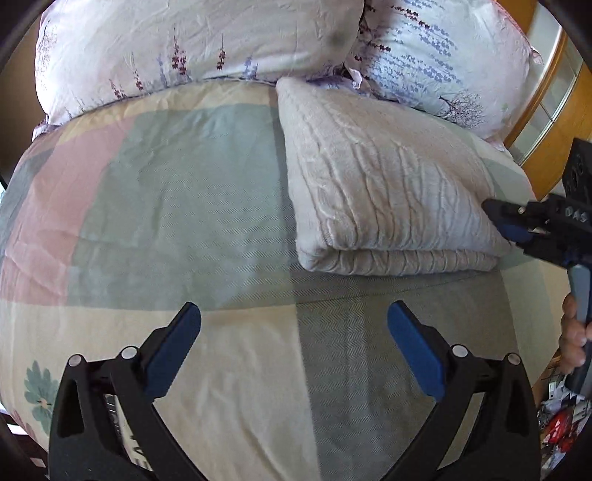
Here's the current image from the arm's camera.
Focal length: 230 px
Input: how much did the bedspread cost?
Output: Can't tell from a photo
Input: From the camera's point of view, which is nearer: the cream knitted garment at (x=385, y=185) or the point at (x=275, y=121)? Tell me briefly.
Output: The cream knitted garment at (x=385, y=185), it seems.
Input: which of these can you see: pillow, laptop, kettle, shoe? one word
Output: Pillow
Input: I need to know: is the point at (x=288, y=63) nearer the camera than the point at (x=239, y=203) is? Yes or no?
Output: No.
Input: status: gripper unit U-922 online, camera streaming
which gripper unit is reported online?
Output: U-922
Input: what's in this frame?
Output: A folded cream cable-knit item lies on a patchwork bedspread in front of patterned pillows, with black gripper fingers at the bottom and a hand holding another gripper at the right.
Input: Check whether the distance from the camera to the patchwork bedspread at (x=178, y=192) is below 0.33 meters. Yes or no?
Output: Yes.
